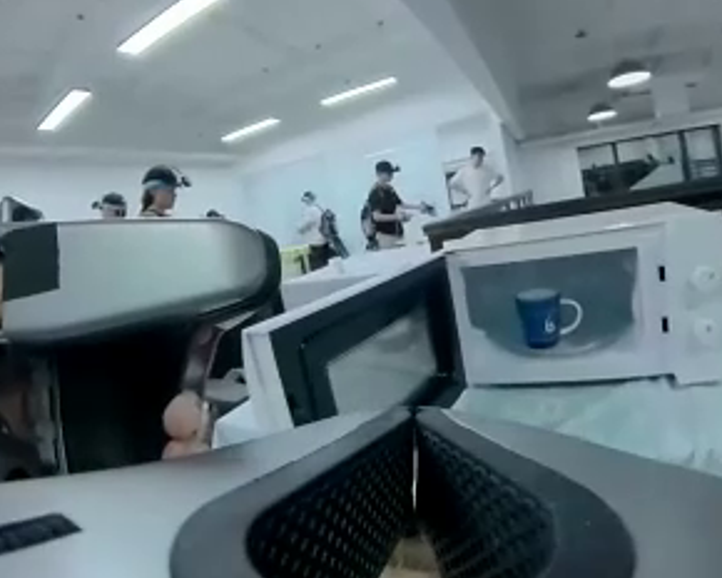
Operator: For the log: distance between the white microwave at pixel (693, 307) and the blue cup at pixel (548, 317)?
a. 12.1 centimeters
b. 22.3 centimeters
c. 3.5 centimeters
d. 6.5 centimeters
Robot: b
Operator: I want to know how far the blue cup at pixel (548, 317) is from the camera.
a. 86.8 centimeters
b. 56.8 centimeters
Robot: b
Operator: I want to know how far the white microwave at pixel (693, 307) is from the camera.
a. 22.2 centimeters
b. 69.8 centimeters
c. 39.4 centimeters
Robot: c
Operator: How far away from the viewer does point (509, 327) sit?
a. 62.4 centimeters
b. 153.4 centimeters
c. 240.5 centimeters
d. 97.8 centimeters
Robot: a
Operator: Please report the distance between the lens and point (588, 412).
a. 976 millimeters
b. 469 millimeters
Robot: b
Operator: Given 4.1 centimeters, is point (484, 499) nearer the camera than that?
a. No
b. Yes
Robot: a
